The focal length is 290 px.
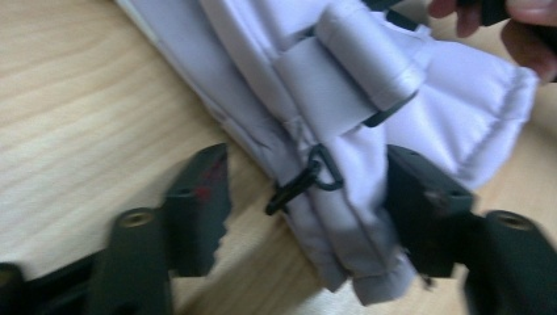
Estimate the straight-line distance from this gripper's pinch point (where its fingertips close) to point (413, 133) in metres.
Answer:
0.05

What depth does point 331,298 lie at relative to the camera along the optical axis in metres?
0.10

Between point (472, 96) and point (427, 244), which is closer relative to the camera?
point (427, 244)

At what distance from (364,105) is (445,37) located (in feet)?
0.58

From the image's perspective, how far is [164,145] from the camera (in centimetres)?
10.7

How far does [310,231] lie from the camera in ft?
0.30

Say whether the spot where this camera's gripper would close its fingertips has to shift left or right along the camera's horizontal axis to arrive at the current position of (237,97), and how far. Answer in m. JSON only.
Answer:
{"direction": "left", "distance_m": 0.024}

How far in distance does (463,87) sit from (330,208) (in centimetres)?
9.9

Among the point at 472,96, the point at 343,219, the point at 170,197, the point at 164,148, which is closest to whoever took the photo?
the point at 170,197

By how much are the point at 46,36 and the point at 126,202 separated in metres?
0.07

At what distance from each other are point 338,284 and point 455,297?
6.6 cm

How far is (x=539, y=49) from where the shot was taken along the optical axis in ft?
0.54

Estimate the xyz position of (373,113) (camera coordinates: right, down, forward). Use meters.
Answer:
(0.026, -0.012, 0.078)

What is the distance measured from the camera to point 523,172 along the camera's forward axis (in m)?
0.17

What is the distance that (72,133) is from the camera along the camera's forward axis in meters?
0.10

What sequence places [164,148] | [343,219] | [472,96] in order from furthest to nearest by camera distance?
1. [472,96]
2. [164,148]
3. [343,219]

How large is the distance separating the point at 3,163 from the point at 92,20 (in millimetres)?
67

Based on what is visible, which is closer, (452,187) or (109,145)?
(452,187)

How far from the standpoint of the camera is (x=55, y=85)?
0.10 m

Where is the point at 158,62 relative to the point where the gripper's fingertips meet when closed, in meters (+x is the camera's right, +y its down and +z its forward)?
(-0.061, -0.048, 0.007)

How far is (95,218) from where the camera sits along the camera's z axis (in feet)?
0.30

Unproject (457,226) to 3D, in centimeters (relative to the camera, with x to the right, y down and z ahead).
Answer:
(4.2, 1.6, 6.7)

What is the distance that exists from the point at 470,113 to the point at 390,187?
0.241ft

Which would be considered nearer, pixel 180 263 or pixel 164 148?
pixel 180 263

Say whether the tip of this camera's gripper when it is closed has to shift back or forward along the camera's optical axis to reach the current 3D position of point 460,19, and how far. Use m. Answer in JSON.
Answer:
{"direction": "forward", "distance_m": 0.074}

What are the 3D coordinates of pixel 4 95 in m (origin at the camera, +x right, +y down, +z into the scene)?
(-0.093, -0.021, 0.096)

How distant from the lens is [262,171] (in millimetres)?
109
